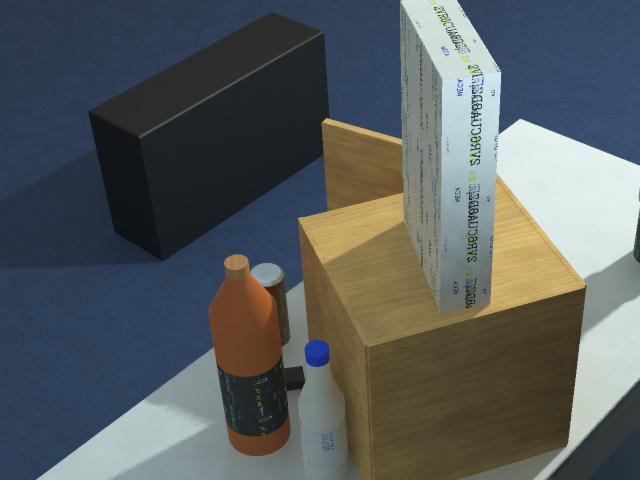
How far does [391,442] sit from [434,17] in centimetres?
52.7

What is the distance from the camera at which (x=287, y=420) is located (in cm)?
154.8

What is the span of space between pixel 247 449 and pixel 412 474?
9.28 inches

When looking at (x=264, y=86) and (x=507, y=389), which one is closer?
(x=507, y=389)

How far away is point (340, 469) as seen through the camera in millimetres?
1479

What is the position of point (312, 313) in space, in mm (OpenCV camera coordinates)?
(-10, 101, 1551)

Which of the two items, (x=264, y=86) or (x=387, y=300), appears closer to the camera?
(x=387, y=300)

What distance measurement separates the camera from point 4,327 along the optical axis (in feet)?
9.192

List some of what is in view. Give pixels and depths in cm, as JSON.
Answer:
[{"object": "box", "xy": [449, 149], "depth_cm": 118.6}]

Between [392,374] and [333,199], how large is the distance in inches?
18.87

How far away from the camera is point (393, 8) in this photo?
401.4 cm

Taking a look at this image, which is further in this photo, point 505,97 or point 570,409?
point 505,97

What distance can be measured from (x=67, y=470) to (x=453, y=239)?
0.655 meters

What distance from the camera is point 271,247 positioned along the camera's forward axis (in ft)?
9.804

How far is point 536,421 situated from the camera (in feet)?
4.832

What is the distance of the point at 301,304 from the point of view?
5.857ft

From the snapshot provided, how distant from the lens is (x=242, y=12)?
405.9 cm

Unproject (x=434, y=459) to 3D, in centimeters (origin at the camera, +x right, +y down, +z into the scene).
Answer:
(14.8, 28.4, 145.2)
